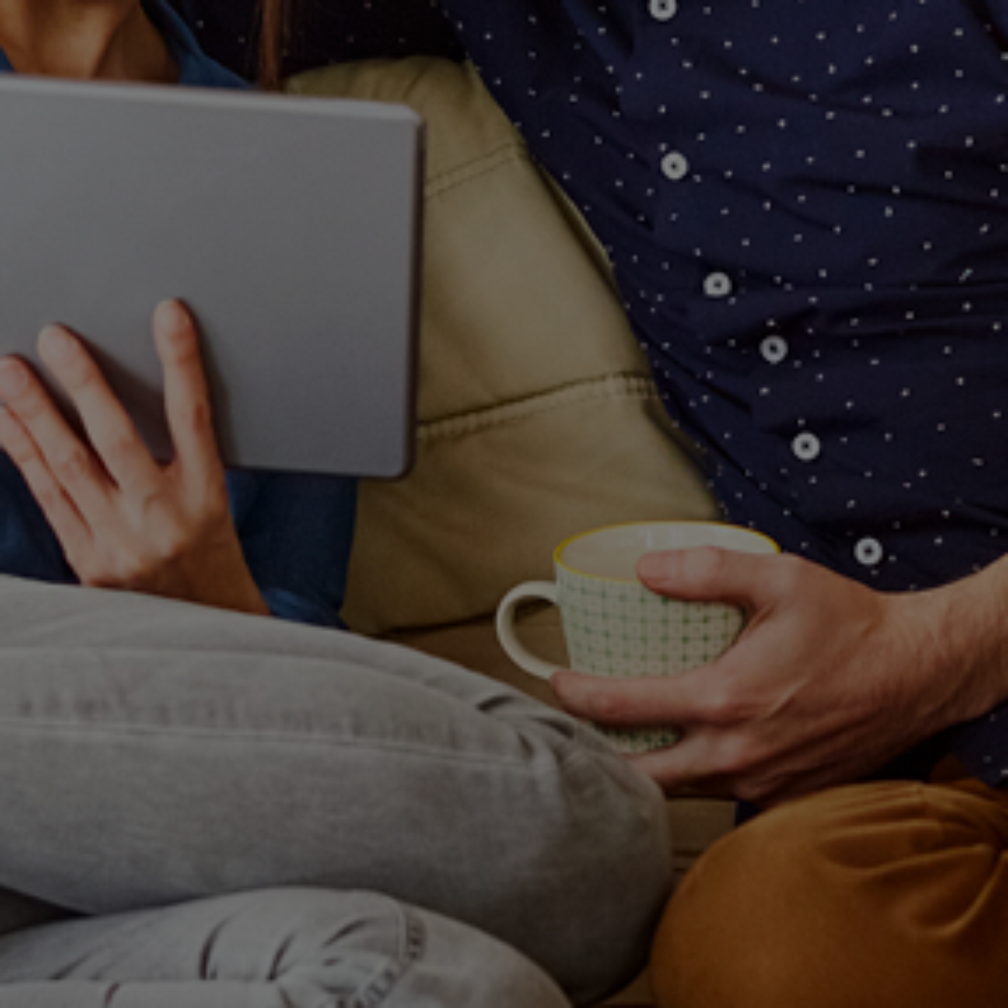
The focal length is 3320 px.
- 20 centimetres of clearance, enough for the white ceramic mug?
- yep
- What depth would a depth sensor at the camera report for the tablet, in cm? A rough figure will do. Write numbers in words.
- one hundred thirty centimetres
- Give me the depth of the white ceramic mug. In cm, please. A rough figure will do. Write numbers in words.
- one hundred thirty-two centimetres
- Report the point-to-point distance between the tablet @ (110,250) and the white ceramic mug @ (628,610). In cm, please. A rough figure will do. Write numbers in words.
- twenty-five centimetres
